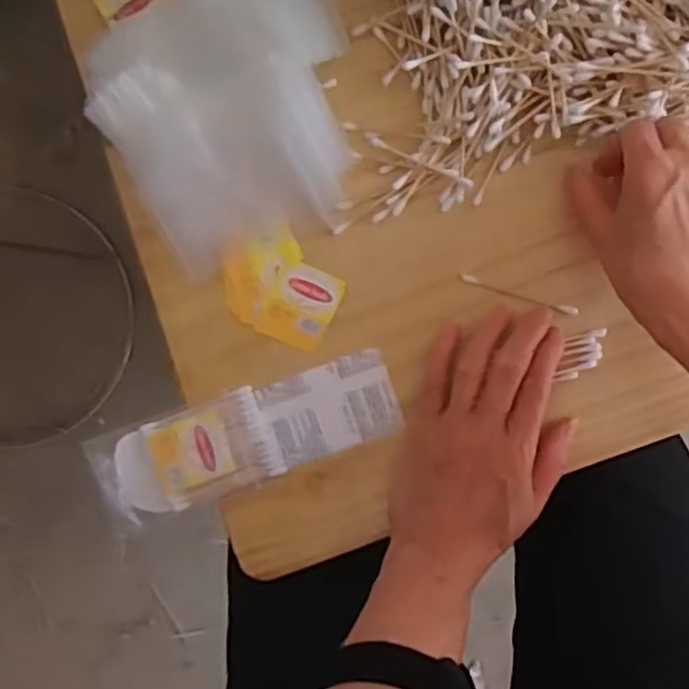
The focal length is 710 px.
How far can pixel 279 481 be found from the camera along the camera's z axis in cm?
45.2

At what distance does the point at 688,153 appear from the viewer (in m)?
0.34

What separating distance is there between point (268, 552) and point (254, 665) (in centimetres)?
9.8

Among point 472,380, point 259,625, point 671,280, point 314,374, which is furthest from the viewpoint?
point 259,625

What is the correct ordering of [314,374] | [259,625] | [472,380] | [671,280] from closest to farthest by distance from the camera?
[671,280], [472,380], [314,374], [259,625]

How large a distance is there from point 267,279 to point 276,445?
103mm

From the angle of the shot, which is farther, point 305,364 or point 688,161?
point 305,364

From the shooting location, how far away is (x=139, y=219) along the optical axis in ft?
1.49

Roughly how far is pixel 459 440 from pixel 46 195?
835 millimetres

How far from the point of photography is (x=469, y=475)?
392 mm

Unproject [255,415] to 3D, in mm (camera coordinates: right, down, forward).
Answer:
(-51, 41, 451)

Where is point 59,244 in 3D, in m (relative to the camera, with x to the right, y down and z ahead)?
(-0.393, -0.147, 1.066)

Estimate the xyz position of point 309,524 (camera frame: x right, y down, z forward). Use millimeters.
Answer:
(-18, 107, 450)

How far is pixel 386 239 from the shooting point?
0.44 m

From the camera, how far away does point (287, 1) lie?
40.3 cm

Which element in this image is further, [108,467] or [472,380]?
[108,467]

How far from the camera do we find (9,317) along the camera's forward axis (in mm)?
1058

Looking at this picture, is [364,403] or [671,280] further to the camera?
[364,403]

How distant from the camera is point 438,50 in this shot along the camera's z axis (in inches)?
16.16

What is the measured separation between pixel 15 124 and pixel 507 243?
2.763 feet

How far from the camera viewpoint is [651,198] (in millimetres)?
339

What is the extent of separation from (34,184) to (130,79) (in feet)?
2.23

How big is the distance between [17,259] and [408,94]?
786mm
